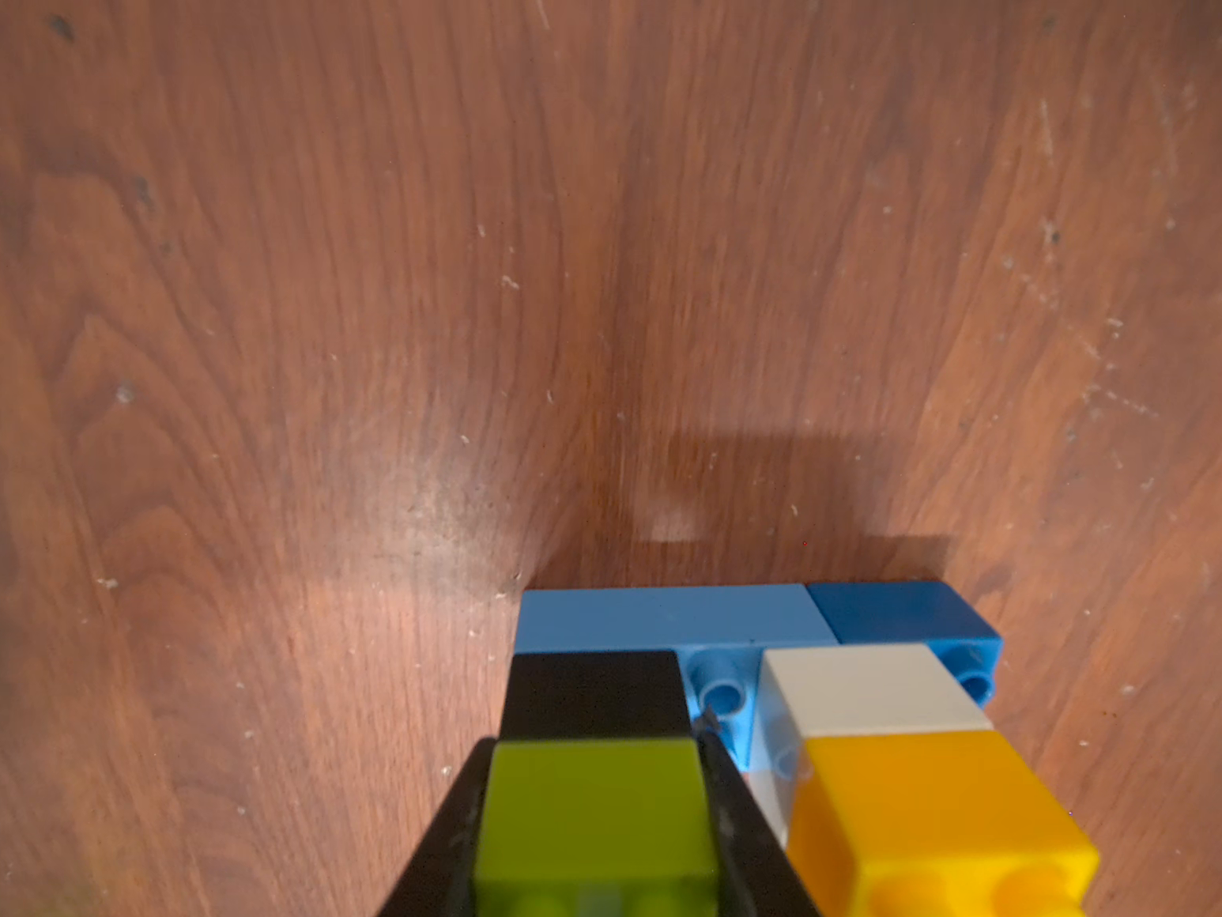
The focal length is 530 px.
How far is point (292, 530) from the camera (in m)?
0.108
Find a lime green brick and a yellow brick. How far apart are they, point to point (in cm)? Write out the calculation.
Lime green brick: at (595, 867), depth ≈ 6.3 cm
Yellow brick: at (938, 851), depth ≈ 6.9 cm
Gap in the image plane ≈ 4.4 cm
Depth gap = 6.9 - 6.3 = 0.6 cm
Straight-line distance = √(gap in the image plane² + depth gap²) = √(4.4² + 0.6²) = 4.4 cm
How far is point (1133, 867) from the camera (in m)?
0.161
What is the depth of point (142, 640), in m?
0.116
